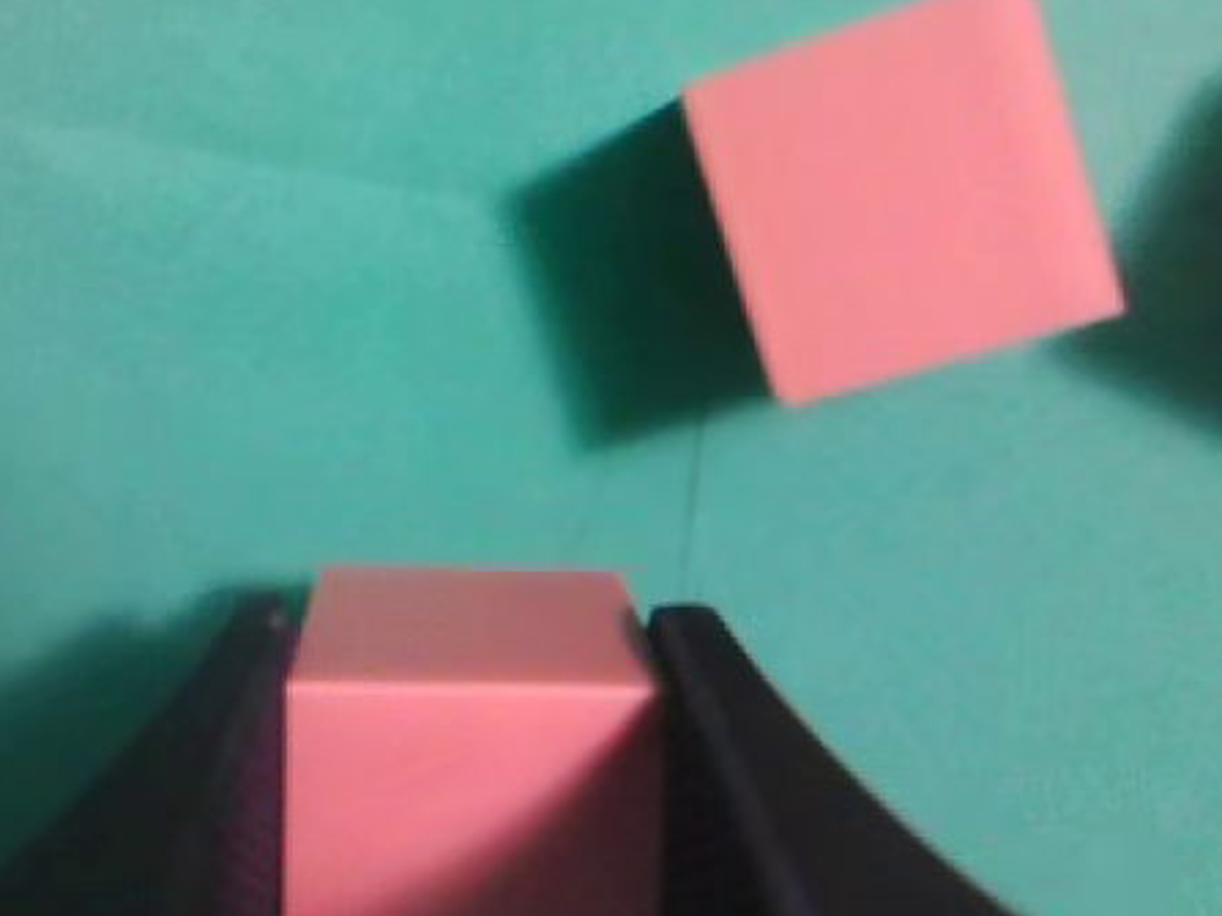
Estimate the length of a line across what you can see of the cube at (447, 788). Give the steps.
Physical size ≈ 2.9 cm
Edges: (288, 788), (660, 788)
Size in the image = 660 − 288 = 372 px
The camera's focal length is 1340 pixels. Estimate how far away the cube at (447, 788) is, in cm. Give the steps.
Distance from the camera = focal length × physical size ÷ size in the image = 1340 × 2.9 ÷ 372 = 10.4 cm
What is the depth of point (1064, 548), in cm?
14.7
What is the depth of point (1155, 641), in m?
0.147
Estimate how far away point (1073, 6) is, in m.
0.138
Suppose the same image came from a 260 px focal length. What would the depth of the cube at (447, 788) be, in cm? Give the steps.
Distance from the camera = focal length × physical size ÷ size in the image = 260 × 2.9 ÷ 372 = 2.0 cm
